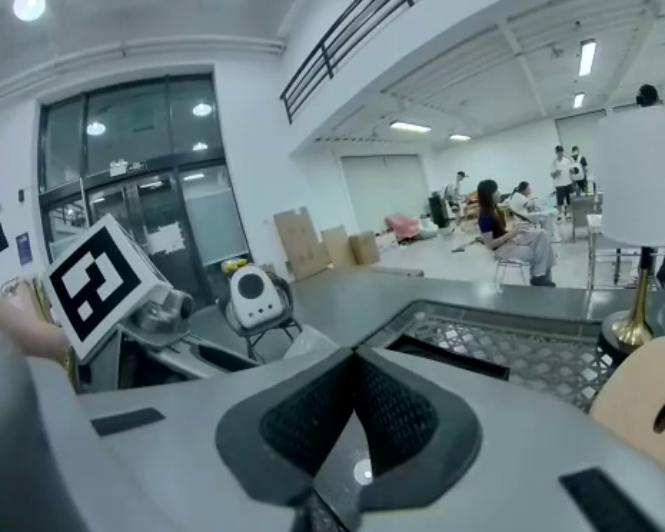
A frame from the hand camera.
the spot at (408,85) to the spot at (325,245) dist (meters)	3.24
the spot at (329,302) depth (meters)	2.79
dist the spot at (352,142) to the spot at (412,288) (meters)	3.90
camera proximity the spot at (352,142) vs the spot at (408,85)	spot at (408,85)
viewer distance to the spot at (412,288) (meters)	2.39
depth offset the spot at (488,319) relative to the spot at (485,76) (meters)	-1.56
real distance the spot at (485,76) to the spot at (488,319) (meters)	3.79
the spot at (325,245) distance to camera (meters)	4.46
